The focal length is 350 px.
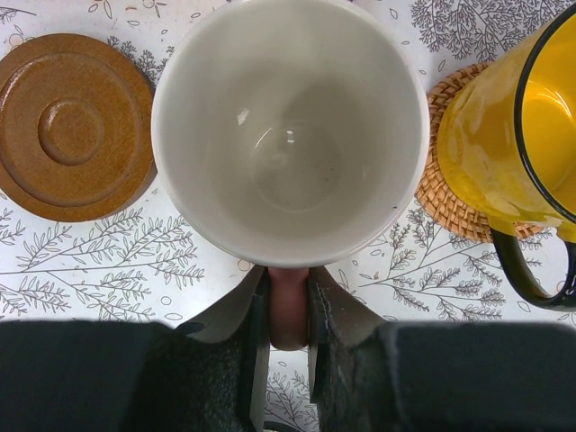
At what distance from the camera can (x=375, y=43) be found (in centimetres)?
10.4

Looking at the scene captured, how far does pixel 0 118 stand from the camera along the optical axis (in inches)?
8.13

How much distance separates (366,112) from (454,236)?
0.408 feet

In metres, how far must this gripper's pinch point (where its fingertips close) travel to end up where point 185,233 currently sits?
0.10

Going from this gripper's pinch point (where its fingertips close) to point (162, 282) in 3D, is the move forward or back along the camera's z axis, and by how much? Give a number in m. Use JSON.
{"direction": "forward", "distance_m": 0.072}

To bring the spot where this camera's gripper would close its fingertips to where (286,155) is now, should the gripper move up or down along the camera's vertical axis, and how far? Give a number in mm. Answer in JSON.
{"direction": "up", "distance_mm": 48}

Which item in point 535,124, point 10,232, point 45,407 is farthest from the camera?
point 10,232

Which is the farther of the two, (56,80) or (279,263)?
(56,80)

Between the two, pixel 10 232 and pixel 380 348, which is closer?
pixel 380 348

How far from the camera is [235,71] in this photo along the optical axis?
119 millimetres

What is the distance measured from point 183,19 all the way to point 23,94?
0.10 m

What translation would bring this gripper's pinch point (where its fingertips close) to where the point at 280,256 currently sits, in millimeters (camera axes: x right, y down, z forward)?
(-2, -8, -47)

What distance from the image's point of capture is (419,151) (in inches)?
3.84

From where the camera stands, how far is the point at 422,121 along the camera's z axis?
98mm

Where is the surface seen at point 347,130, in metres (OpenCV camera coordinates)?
(0.023, -0.036, 0.144)

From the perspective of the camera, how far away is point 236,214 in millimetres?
128

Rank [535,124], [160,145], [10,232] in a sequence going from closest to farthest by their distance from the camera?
[160,145], [535,124], [10,232]

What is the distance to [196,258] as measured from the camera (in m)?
0.22

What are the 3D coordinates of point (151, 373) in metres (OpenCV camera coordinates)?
(-0.012, 0.013, 0.031)

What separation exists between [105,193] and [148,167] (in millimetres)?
31

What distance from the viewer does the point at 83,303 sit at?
0.22 metres

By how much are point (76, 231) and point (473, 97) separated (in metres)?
0.24

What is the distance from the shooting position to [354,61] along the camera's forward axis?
114 millimetres

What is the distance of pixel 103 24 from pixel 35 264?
155 mm

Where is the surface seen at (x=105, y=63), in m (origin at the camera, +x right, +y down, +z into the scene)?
(-0.107, -0.090, 0.201)

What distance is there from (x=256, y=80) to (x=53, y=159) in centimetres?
15.5

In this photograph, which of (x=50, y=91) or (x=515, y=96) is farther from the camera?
(x=50, y=91)
